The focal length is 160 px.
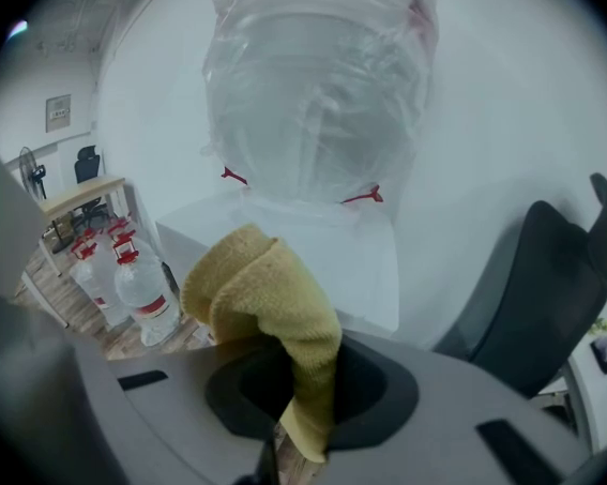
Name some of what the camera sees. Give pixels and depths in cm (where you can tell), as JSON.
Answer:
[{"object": "white dispenser", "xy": [330, 252]}, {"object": "yellow cloth", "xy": [262, 291], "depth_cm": 7.3}, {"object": "big bottle", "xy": [319, 88]}]

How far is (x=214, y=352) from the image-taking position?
6.5 cm

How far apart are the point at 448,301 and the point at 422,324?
10.6 centimetres

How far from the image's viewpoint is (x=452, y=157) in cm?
22.2

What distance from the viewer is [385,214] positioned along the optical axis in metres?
0.307

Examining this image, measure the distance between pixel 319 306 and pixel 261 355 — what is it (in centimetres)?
3.7

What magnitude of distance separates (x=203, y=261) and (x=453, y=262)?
0.463 metres

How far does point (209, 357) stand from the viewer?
2.41 inches

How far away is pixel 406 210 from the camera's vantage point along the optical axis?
0.962 ft

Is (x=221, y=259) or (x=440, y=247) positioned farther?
(x=440, y=247)

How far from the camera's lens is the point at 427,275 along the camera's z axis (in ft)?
1.072

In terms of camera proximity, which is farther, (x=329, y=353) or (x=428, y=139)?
(x=428, y=139)

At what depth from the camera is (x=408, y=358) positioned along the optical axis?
55 millimetres

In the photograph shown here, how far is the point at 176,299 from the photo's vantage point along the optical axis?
2.669 feet

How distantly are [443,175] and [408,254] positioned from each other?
0.605 ft

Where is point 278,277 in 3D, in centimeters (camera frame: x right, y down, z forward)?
(-1.2, 1.7, 7.6)

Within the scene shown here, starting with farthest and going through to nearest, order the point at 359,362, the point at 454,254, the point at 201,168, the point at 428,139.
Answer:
the point at 201,168 > the point at 454,254 > the point at 428,139 > the point at 359,362

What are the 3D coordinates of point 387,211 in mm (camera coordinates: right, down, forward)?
(169, -65, 305)
